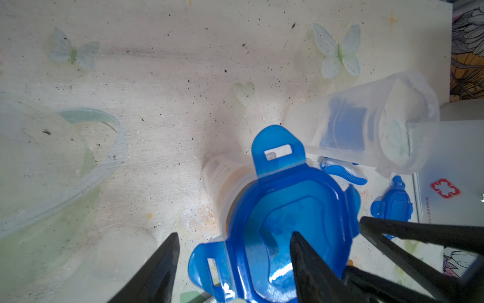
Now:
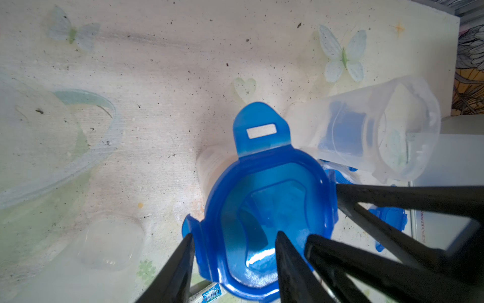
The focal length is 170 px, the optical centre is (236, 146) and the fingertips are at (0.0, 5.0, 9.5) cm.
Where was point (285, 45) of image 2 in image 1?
[281, 46]
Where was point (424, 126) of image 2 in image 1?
[423, 116]
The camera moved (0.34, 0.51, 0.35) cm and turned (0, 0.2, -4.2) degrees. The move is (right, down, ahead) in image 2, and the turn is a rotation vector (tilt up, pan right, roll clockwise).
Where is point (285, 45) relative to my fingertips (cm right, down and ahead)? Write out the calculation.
Match in image 1: (281, 46)
Lens distortion: small
Without the rotation = (281, 46) rotated by (0, -0.2, 4.2) degrees = (288, 50)
Parallax in y = 50 − 45 = 5 px, too small to triangulate
Estimated depth ≈ 25.4 cm
Right of the camera ≈ 7.3 cm
Down from the camera ≈ -14.2 cm
Offset = (right, down, depth) − fingertips = (7.3, -14.2, 25.4) − (0.0, 5.0, 9.5) = (7.3, -19.2, 15.9) cm
If I closed now, would that point be between the fingertips? no
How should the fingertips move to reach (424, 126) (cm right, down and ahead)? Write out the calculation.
Match in image 1: (423, 116)
Lens distortion: small
Without the rotation = (423, 116) rotated by (0, -0.2, 4.2) degrees = (423, 130)
Parallax in y = 130 − 126 = 4 px, too small to triangulate
Estimated depth ≈ 15.3 cm
Right of the camera = (x − centre x) × depth ÷ focal length = (424 − 236) × 15.3 ÷ 170 = 16.9 cm
Down from the camera = (y − centre y) × depth ÷ focal length = (126 − 146) × 15.3 ÷ 170 = -1.8 cm
Offset = (right, down, depth) − fingertips = (16.9, -1.8, 15.3) − (0.0, 5.0, 9.5) = (16.9, -6.8, 5.8) cm
If I closed now, would that point be between the fingertips? no
